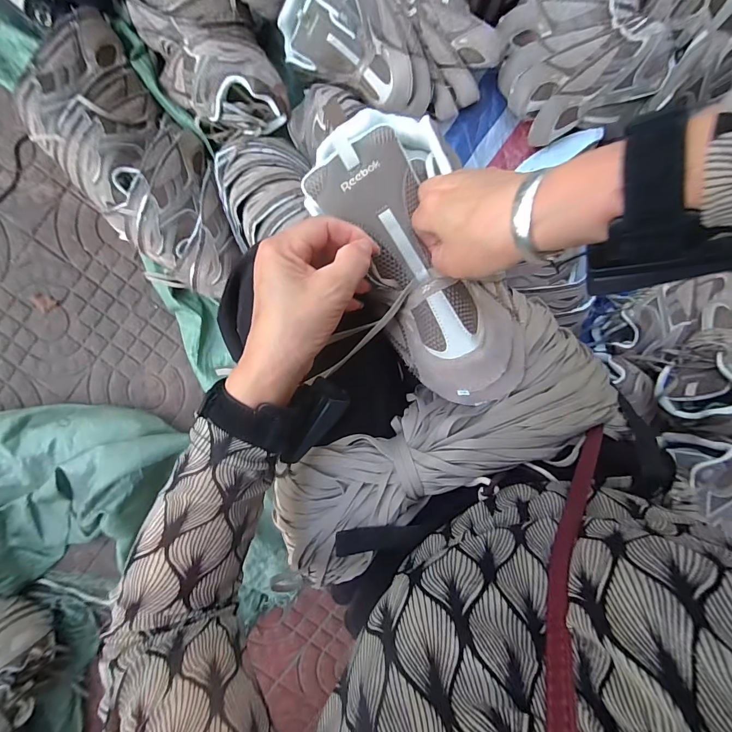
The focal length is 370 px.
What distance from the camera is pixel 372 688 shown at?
17.5 centimetres

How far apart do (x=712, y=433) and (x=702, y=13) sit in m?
0.68

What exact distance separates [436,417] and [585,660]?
0.633ft

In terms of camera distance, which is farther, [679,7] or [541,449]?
[679,7]

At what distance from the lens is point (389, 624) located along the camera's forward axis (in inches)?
7.78

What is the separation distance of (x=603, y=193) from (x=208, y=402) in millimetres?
244

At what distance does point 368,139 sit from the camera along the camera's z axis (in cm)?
27.9

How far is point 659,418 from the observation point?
0.63 meters

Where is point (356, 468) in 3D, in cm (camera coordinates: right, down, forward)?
(-0.8, 8.8, 31.8)

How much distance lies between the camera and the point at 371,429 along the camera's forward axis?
0.33 meters

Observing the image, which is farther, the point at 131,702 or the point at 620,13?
the point at 620,13

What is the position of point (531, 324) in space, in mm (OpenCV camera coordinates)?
(156, -39, 350)

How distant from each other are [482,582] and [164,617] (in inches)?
7.78

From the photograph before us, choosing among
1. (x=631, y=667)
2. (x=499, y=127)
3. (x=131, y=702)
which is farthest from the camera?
(x=499, y=127)

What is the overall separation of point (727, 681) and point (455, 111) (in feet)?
2.79

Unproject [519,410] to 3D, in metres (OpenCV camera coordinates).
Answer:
(0.131, 0.038, 0.320)

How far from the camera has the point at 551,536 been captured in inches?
9.13

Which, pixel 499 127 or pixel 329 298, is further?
pixel 499 127

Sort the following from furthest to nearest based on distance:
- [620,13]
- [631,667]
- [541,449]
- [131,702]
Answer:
[620,13]
[541,449]
[131,702]
[631,667]

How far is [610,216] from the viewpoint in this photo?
0.17m

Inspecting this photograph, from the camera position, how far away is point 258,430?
23.9cm

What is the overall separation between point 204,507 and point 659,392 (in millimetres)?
715

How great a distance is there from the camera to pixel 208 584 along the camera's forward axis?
0.814ft
